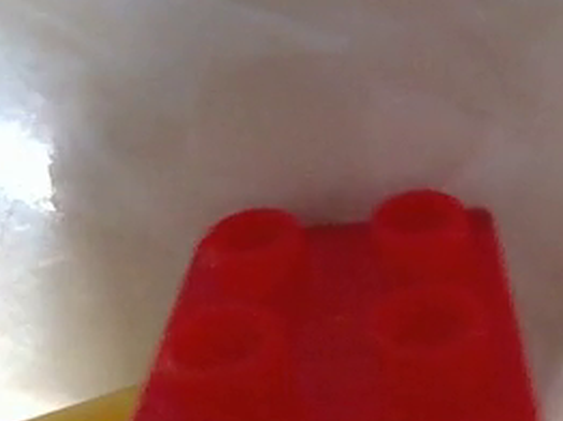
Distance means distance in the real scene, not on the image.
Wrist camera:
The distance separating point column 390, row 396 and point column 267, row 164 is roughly three centimetres.
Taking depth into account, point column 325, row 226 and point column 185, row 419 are three centimetres apart.
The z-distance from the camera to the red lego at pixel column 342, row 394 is seven centimetres.
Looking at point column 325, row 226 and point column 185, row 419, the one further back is point column 325, row 226.
